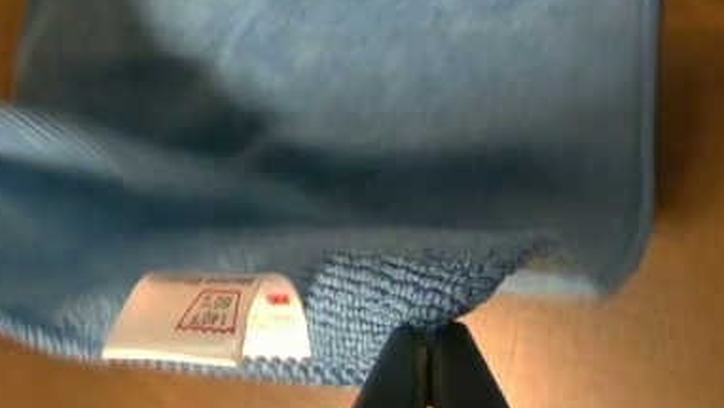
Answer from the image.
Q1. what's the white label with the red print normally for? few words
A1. giving washing instructions

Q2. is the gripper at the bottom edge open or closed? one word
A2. closed

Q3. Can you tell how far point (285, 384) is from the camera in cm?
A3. 23.2 centimeters

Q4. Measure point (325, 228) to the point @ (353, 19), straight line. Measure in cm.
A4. 7.3 centimeters

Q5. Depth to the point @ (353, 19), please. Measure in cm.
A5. 20.9 centimeters

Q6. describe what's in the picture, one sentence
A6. A black gripper at the bottom edge is at the edge of blue fabric with a white care label, on an orange-brown surface, and parts of the image are blurry.

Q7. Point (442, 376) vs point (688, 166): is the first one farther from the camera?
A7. No

